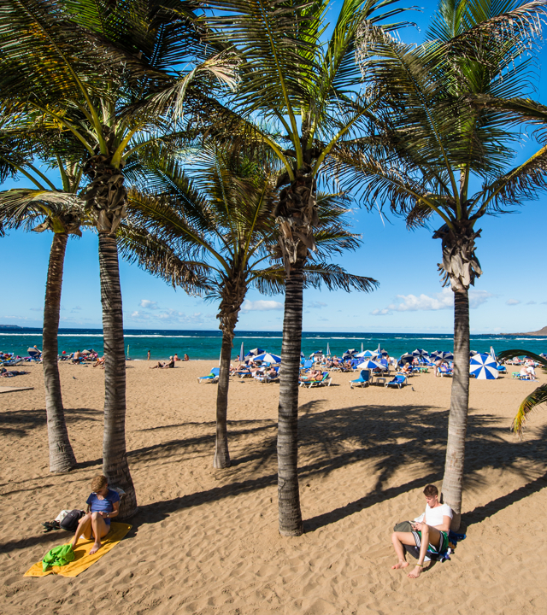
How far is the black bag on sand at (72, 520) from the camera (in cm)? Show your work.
Endpoints: (77, 509), (66, 530)
Actual span ≈ 29.8 cm
Apparent span = √((77 - 66)² + (530 - 509)²) = 24 px
Focal length ≈ 370 px
Depth = focal length · actual span / apparent span = 370 · 29.8 / 24 = 459.4 cm
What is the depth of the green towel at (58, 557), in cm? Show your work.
Endpoints: (42, 561), (73, 551)
Actual span ≈ 35.9 cm
Apparent span = √((73 - 42)² + (561 - 551)²) = 33 px
Depth = focal length · actual span / apparent span = 370 · 35.9 / 33 = 402.5 cm
